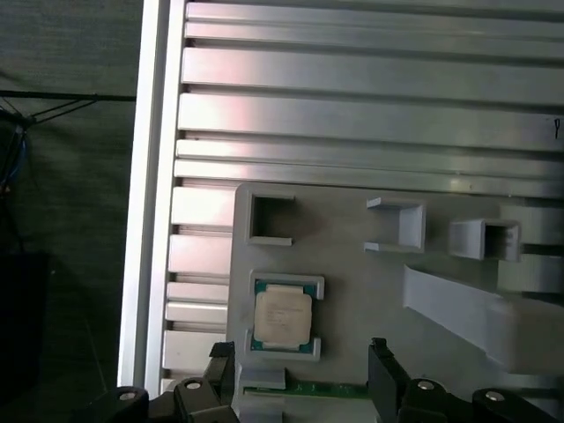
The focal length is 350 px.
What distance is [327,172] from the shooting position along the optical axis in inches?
11.52

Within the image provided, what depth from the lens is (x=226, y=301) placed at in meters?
0.290

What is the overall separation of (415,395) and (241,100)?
25.5cm

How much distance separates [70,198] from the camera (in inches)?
45.81

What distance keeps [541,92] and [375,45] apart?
0.147m

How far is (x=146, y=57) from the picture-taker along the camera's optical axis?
0.973ft

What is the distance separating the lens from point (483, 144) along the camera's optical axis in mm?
294

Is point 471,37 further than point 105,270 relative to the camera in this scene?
No

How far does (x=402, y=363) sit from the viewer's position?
0.920ft

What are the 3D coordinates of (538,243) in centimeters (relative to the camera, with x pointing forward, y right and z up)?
(29.2, 21.7, -2.4)

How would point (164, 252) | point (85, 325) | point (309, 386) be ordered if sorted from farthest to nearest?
point (85, 325), point (164, 252), point (309, 386)

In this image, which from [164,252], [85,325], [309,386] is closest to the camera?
[309,386]

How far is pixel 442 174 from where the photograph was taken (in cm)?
29.2

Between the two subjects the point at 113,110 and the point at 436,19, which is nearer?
the point at 436,19

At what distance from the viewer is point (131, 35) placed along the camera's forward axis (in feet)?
3.926

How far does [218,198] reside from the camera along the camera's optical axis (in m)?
0.292

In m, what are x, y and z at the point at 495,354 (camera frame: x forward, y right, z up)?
(0.149, 0.093, -0.060)

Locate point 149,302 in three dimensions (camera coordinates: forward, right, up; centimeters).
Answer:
(29.1, -10.9, -7.3)

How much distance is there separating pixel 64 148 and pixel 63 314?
0.553 metres

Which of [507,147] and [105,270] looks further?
[105,270]

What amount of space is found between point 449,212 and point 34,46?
1.471m

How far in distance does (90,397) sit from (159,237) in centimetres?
115.1

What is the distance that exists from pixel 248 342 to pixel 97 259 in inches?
41.40
